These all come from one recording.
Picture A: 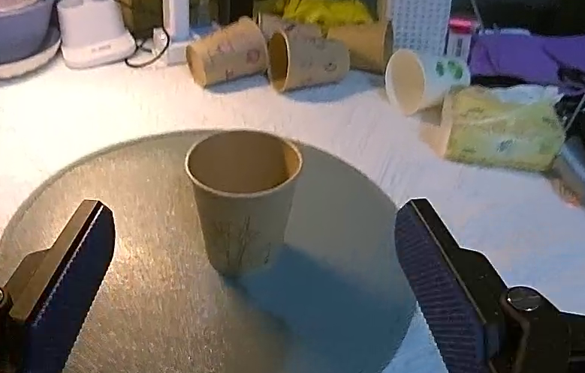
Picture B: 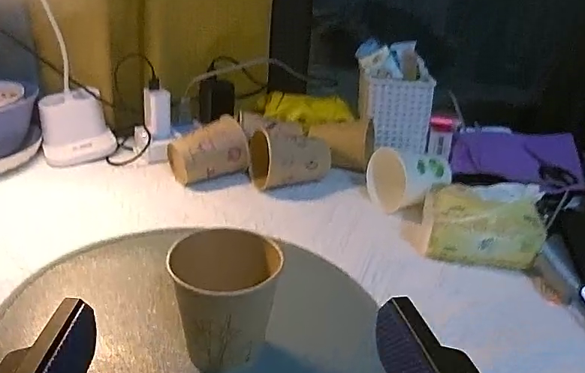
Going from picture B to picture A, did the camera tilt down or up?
Down.
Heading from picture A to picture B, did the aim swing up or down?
Up.
